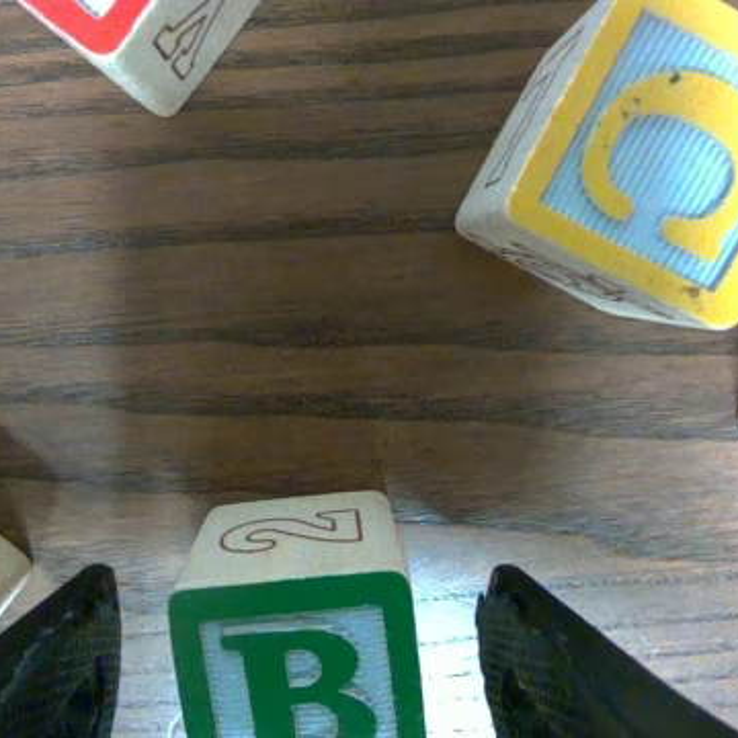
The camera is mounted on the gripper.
### In Hebrew reading order, which of the ball cube at (292, 601) or the yellow-faced cube at (687, 119) would be read first? Format: JSON
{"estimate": "the yellow-faced cube"}

### To widen the gap between the yellow-faced cube at (687, 119) and the ball cube at (292, 601) by nudging only the ball cube at (292, 601), which side of the ball cube at (292, 601) do you touch, left or right, in the camera's view? Format: JSON
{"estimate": "right"}

